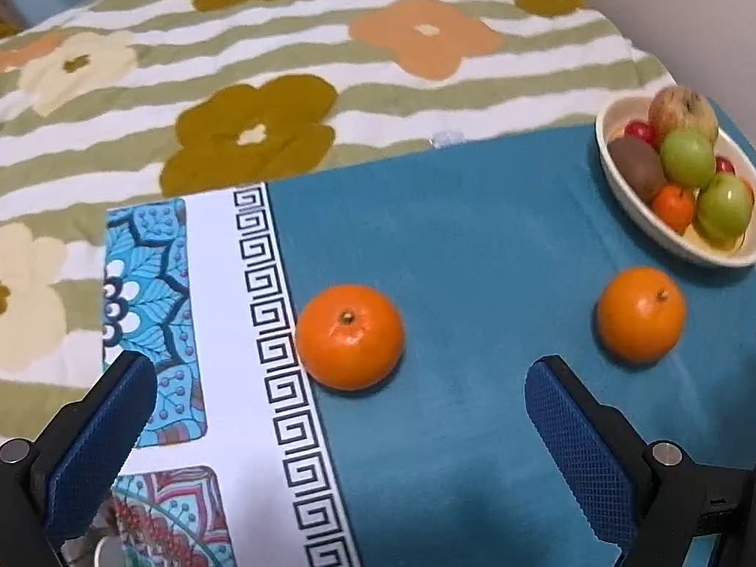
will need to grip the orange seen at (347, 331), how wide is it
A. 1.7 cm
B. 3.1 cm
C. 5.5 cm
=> C
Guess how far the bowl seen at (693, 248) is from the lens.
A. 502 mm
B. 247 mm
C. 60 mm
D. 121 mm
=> B
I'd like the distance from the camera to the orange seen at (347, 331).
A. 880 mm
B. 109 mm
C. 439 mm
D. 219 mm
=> D
